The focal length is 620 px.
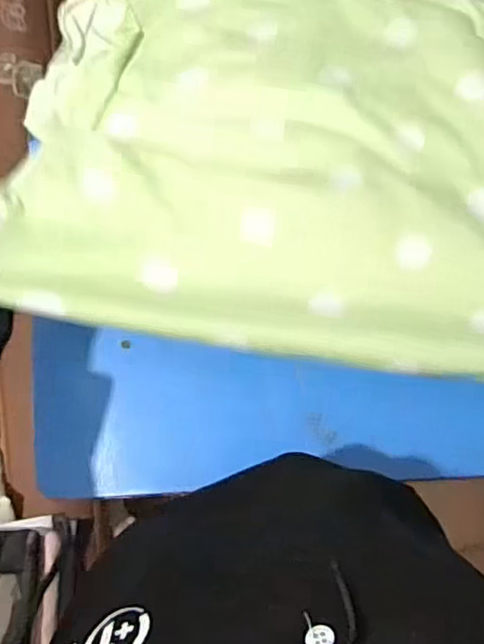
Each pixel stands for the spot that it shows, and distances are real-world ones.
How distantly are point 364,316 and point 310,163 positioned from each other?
144 millimetres

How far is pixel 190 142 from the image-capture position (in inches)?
22.04

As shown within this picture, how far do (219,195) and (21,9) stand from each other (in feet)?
2.291

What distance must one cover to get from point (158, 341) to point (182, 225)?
0.125 m

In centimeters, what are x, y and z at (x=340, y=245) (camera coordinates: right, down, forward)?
(8.3, -6.3, 52.7)

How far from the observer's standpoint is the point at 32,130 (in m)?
0.617

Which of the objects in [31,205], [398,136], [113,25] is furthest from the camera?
[113,25]

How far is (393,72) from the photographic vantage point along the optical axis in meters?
0.602

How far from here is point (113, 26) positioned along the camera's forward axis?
2.130 ft

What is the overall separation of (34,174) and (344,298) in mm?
267

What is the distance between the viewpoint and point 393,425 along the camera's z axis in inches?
22.43

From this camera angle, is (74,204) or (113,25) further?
(113,25)

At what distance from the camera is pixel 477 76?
23.82 inches

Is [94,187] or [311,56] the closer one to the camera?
[94,187]

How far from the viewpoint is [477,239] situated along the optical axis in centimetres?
53.7

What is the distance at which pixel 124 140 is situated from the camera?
1.798ft

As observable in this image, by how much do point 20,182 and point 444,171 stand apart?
1.182 ft

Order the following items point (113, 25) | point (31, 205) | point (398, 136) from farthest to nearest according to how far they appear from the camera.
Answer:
point (113, 25)
point (398, 136)
point (31, 205)

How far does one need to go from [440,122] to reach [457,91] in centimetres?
4.1

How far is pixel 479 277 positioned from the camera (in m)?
0.524

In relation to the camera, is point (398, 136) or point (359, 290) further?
point (398, 136)

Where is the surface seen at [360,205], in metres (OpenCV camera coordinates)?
(0.102, -0.098, 0.538)

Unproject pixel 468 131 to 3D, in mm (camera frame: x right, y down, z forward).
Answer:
(212, -176, 586)
